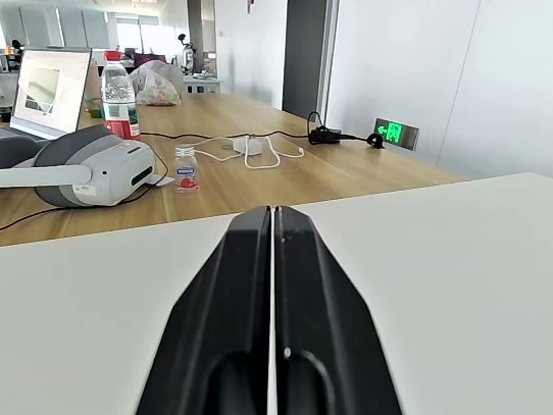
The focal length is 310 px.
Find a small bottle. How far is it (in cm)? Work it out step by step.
Position in the image: (185, 156)
Opposite edges: (186, 145), (186, 192)
Apparent span = 192 - 145 = 47 px
True span ≈ 7.8 cm
Distance = focal length × true span / apparent span = 310 × 7.8 / 47 = 51.4 cm
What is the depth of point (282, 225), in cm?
7.9
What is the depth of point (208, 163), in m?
0.660
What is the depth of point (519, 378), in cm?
23.0
